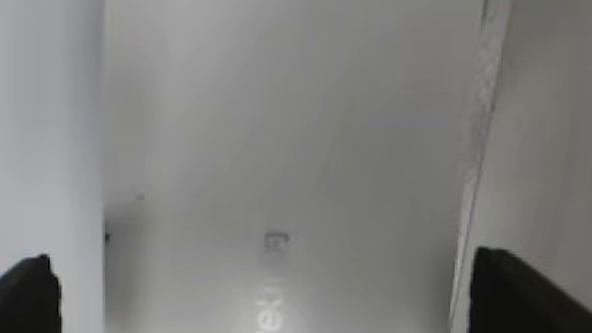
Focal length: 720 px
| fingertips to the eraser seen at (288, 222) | 0.6 inches |
